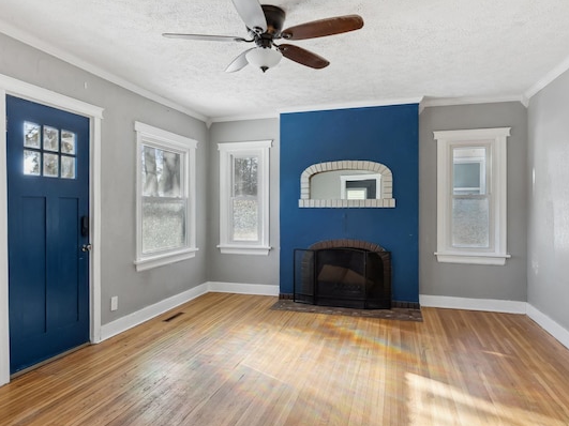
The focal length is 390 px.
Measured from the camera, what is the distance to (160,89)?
4.29 metres

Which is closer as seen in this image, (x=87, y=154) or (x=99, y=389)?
(x=99, y=389)

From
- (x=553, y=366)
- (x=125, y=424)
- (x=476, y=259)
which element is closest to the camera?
(x=125, y=424)

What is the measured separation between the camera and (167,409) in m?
2.51

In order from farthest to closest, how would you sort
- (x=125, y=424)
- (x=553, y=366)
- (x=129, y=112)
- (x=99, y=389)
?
(x=129, y=112), (x=553, y=366), (x=99, y=389), (x=125, y=424)

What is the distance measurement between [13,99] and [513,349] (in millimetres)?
4745

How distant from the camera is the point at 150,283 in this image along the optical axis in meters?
4.45

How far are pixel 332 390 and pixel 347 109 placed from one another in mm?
3556

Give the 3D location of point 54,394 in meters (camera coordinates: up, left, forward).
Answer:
(-1.28, 1.62, 2.65)

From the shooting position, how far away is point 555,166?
158 inches

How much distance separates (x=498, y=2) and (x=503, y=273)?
11.2 feet

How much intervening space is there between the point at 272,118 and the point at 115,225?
2.76 meters

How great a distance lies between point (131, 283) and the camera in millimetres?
4134

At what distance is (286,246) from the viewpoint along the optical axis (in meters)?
5.41

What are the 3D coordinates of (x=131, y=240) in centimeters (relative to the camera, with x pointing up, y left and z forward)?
(-30, 167, 413)

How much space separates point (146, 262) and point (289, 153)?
2409 millimetres

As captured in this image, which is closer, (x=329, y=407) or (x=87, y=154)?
(x=329, y=407)

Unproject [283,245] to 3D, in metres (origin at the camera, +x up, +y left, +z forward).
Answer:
(-0.46, 0.02, 5.43)

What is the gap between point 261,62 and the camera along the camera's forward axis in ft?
8.52

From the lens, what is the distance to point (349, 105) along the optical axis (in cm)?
510

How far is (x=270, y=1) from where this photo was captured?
2.48m

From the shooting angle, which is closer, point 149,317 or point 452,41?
point 452,41

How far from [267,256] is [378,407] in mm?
3230
